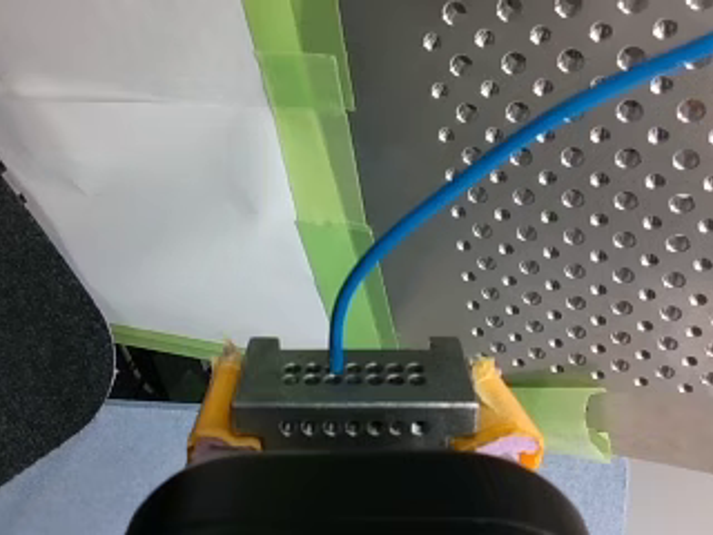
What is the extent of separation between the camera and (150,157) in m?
0.375

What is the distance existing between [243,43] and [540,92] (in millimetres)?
128

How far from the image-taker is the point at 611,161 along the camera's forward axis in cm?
26.4

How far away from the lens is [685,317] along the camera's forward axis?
0.301 metres

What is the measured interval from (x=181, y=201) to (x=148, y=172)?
0.025m

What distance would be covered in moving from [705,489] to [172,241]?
34.4cm

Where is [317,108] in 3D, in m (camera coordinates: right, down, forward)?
(-0.017, -0.071, 0.300)

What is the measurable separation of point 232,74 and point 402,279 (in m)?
0.133

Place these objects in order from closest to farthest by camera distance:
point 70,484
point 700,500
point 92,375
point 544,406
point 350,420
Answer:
point 350,420 < point 544,406 < point 700,500 < point 92,375 < point 70,484

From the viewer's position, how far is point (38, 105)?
40.0 cm

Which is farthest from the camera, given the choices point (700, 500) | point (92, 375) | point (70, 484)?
point (70, 484)

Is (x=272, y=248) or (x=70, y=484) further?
(x=70, y=484)

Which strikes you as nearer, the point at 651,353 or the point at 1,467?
the point at 651,353

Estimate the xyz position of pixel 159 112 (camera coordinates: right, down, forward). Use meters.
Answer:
(-0.102, -0.080, 0.348)

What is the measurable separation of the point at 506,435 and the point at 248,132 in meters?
0.246

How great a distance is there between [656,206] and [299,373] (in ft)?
0.666

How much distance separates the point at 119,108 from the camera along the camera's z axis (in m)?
0.362

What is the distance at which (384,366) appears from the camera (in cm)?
12.0

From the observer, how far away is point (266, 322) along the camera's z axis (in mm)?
435

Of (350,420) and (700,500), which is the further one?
(700,500)

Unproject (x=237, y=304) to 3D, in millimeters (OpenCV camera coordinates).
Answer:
(-77, 24, 432)

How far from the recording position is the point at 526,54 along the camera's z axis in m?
0.248

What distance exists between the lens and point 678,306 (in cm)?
29.8
